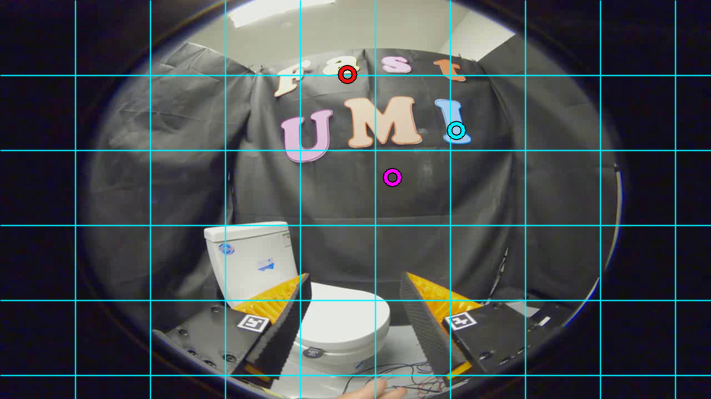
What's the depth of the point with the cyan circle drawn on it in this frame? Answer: Approximately 73.9 centimetres
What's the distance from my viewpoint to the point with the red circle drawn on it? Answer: Approximately 77.6 centimetres
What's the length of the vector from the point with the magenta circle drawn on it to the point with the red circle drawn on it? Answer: Approximately 76.3 centimetres
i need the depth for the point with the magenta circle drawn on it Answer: Approximately 80.0 centimetres
